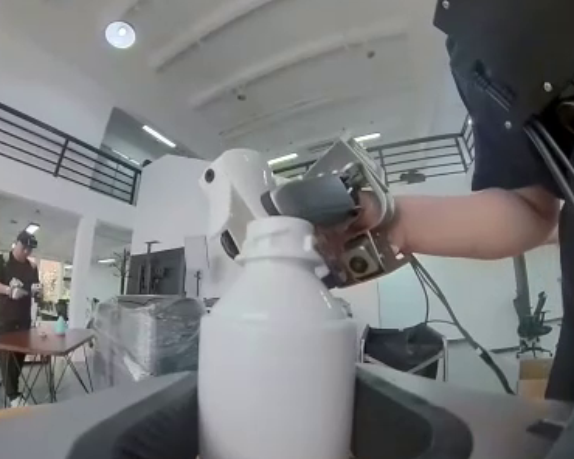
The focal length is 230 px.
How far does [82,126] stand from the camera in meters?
4.525

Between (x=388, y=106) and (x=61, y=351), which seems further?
(x=388, y=106)

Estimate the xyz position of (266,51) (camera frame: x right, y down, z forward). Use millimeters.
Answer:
(-534, -5227, 6039)

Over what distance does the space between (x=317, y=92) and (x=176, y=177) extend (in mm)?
5533

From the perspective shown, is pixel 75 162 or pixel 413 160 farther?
pixel 413 160

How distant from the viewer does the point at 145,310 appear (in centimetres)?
146.0

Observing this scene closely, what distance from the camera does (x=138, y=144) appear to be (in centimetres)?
757.3

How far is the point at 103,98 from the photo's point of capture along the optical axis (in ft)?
16.269

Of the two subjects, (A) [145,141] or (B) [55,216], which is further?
(A) [145,141]

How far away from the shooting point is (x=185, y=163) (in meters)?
5.099

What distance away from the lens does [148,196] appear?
5.368 meters

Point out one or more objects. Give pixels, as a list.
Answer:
- white spray bottle (276, 389)

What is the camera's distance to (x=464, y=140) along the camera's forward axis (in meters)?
5.293

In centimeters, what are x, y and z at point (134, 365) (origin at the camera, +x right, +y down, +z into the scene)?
(-108.3, 95.6, 130.0)

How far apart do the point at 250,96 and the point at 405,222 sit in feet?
28.578

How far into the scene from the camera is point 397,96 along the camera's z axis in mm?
7320

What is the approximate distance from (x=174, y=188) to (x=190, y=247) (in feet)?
7.122

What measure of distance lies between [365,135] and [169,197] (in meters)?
7.853
